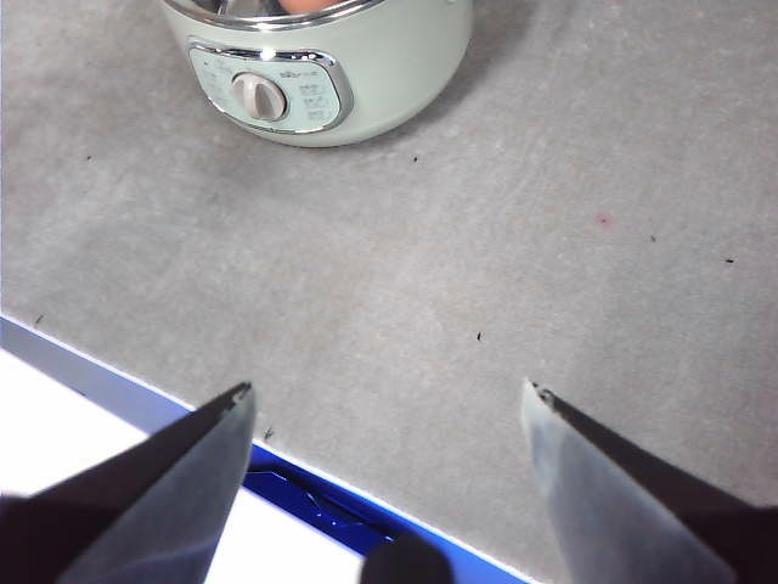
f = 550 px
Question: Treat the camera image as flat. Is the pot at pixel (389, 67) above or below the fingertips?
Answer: above

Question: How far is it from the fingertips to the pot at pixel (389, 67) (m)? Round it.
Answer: 0.32

